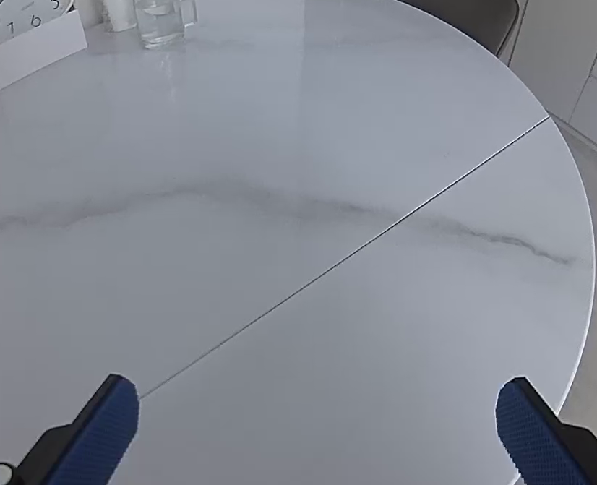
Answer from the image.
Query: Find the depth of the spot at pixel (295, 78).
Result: roughly 0.621 m
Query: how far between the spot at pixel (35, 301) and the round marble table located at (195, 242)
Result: roughly 0.175 m
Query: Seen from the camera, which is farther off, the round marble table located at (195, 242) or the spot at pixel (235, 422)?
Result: the round marble table located at (195, 242)
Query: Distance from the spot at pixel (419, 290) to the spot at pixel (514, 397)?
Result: roughly 0.301 m
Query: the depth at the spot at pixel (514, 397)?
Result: roughly 0.097 m
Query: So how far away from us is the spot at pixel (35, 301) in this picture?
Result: roughly 0.382 m
